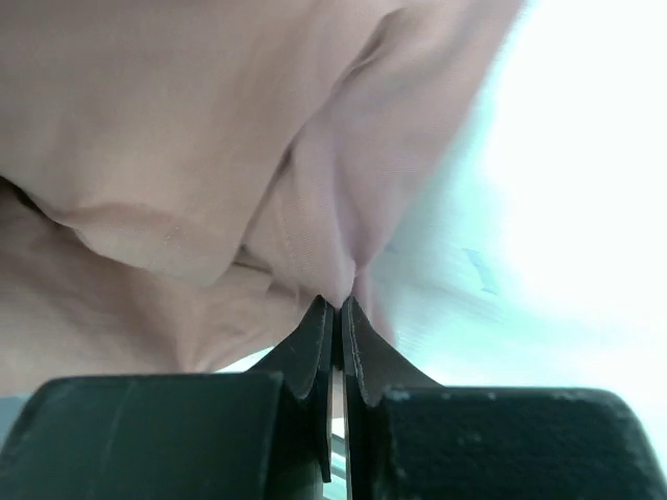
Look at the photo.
For this image, is the surface at 604,375 less than 10 cm away from the camera?
Answer:
Nope
Please give distance of the surface at 470,111 from the surface at 604,375.
Answer:
13.8 cm
What distance is the surface at 577,316 from the camera at?
Answer:
18.4 cm
For this image, determine the depth of the surface at 612,105.
Answer:
15.2 cm
For this image, determine the depth of the surface at 394,86.
Answer:
15.0 cm
Which is nearer to us in this shot, the surface at 470,111 or the surface at 449,473?
Answer:
The surface at 449,473
